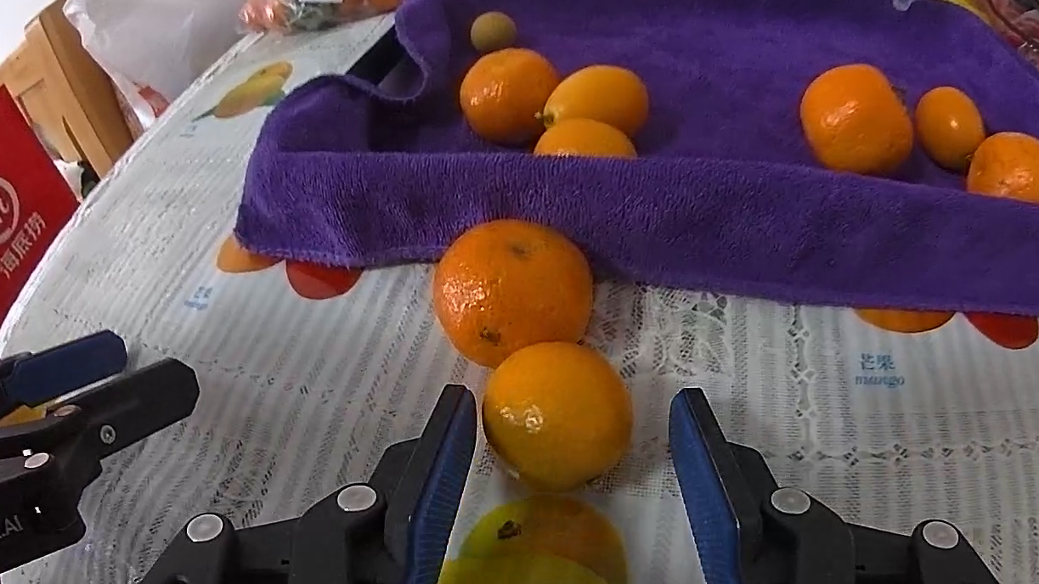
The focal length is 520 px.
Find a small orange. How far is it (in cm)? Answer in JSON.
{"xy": [559, 413], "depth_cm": 10.5}
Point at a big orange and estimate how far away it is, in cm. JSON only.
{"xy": [512, 289], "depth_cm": 12.4}
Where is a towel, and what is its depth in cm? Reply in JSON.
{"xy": [731, 208], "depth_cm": 13.6}
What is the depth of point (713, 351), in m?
0.141
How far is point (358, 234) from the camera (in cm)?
16.3
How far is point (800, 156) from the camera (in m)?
0.185
